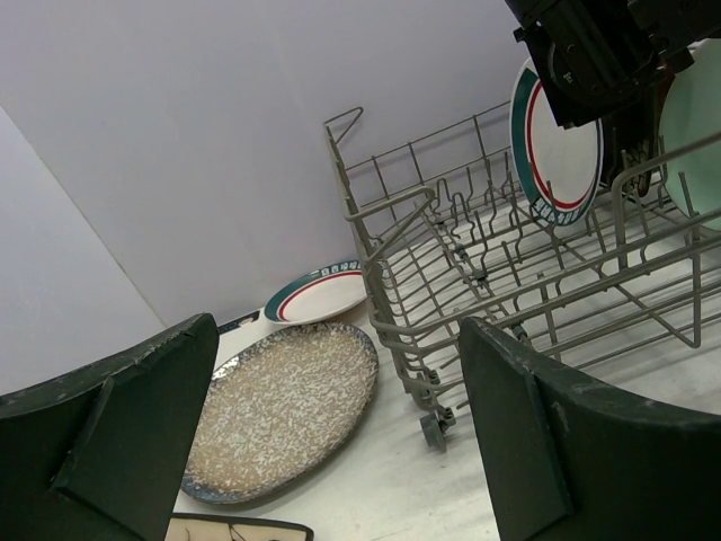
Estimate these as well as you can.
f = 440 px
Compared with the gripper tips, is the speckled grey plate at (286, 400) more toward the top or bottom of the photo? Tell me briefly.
The speckled grey plate at (286, 400) is closer to the bottom edge than the gripper tips.

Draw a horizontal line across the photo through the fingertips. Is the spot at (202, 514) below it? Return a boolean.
True.

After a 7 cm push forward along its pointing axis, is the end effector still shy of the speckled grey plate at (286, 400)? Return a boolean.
True

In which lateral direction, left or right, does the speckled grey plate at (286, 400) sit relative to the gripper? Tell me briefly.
Left, that's it.

